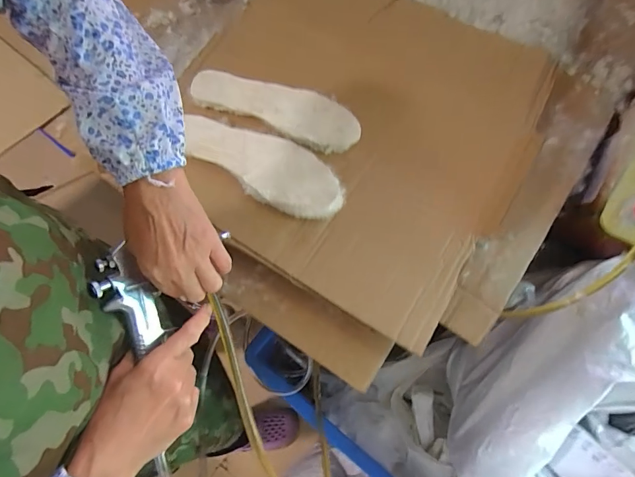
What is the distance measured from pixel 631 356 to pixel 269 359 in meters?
0.564

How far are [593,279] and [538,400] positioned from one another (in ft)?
0.555

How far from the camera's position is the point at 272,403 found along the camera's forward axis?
3.650 feet

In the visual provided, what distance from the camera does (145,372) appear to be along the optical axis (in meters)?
0.319

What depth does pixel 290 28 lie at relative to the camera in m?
0.713

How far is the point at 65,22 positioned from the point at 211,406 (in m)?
0.567

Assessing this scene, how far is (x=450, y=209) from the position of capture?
21.27 inches

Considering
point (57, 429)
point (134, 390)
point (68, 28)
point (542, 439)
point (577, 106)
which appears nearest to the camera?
point (57, 429)

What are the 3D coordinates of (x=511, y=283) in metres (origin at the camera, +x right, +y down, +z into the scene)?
(0.263, 0.060, 0.515)

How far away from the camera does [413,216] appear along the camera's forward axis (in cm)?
55.0

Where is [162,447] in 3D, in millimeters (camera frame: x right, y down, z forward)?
(-131, 177, 323)

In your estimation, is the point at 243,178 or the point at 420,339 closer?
the point at 420,339

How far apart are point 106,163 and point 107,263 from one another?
9.6 cm

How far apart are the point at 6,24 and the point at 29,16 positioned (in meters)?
0.625

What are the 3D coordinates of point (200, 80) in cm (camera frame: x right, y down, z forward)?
(-19.0, -25.6, 61.7)

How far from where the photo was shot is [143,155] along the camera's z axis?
0.991 feet

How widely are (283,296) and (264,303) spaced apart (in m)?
0.028

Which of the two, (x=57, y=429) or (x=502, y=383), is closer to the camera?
(x=57, y=429)

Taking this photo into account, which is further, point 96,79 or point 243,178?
point 243,178

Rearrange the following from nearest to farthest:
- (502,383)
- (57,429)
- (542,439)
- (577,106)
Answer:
(57,429)
(542,439)
(502,383)
(577,106)

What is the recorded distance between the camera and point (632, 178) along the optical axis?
559mm

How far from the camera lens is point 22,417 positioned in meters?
0.214

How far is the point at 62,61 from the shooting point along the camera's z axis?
11.33 inches
